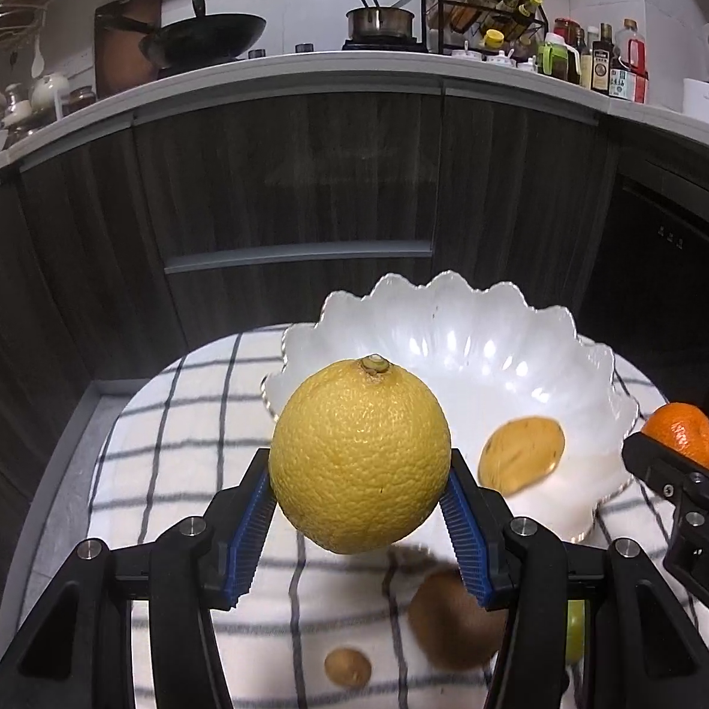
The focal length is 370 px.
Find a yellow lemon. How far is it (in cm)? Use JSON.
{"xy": [360, 456], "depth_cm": 7.9}
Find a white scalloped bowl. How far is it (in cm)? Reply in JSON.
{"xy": [506, 339], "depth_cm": 34.8}
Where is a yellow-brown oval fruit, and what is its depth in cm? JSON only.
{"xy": [522, 453], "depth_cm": 23.7}
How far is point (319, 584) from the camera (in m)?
0.206
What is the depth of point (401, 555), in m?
0.222
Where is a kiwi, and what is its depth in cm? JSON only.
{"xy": [452, 621], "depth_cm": 15.1}
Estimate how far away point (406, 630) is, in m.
0.182
